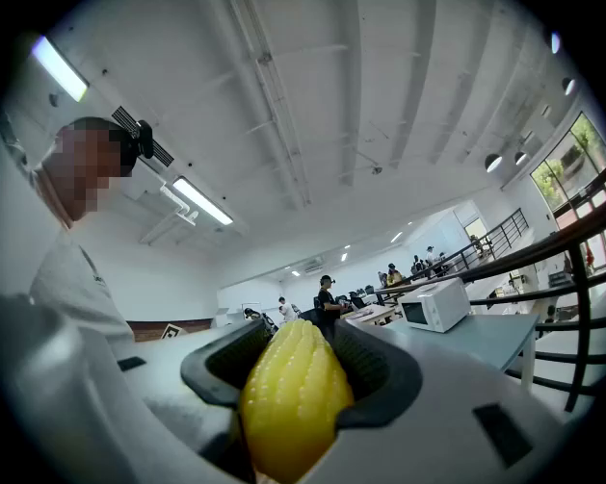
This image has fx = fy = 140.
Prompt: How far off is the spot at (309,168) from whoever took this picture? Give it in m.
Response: 2.76 metres.

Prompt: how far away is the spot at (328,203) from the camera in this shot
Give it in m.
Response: 3.44 metres.

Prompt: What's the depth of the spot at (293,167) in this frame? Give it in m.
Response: 2.35 metres.

